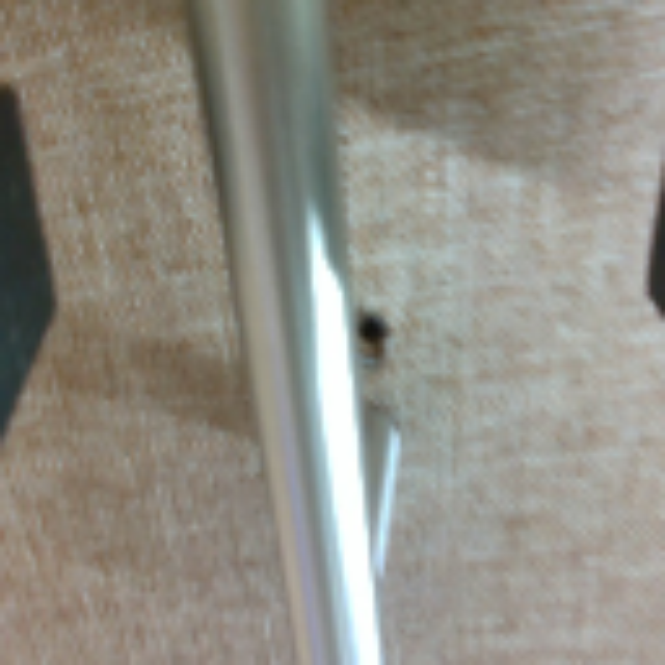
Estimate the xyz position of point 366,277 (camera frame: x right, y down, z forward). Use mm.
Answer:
(5, -6, 98)

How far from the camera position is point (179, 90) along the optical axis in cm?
8.8

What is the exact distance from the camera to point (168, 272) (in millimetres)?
98

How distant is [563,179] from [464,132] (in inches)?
0.60

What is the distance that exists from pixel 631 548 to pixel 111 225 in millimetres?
98

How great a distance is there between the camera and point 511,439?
109 millimetres

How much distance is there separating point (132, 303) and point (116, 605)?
0.051 meters

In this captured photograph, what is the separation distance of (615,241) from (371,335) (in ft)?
0.123

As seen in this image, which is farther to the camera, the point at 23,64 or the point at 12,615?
the point at 12,615

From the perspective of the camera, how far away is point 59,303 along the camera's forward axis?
101 millimetres

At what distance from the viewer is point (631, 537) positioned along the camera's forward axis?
0.116 m

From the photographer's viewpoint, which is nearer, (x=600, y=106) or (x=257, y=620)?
(x=600, y=106)

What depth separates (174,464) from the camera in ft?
0.367

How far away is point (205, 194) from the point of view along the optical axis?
93mm

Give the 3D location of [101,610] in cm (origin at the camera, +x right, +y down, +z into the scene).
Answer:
(-4.5, 4.1, 12.6)

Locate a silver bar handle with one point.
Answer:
(293, 314)

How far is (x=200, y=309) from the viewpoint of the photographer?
0.328 feet
